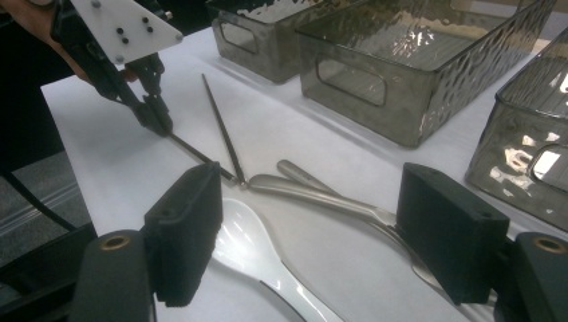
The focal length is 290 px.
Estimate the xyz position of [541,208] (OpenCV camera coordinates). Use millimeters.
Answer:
(170, 31, 191)

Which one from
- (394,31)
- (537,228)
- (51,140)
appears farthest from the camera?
(51,140)

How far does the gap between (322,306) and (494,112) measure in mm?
162

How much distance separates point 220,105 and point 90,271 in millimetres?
314

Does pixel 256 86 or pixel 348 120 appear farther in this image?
pixel 256 86

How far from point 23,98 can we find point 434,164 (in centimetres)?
132.1

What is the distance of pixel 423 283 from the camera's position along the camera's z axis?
17.9 cm

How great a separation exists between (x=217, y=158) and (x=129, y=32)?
4.98 inches

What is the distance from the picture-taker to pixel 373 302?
0.574ft

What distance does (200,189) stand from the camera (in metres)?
0.08

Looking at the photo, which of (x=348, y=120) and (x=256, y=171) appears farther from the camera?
(x=348, y=120)

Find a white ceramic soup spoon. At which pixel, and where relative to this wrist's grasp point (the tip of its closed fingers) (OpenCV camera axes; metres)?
(259,250), offset (-0.026, 0.056, 0.093)

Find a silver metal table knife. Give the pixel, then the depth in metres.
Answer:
(322, 195), 0.233 metres

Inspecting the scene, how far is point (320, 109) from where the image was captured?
324mm

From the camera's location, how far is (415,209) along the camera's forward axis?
9.2 cm

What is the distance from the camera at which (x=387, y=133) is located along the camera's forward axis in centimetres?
26.9

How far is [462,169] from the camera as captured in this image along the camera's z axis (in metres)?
0.24

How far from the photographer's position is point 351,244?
203mm

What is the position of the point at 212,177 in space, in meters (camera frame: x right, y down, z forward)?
(-0.022, 0.005, 0.089)
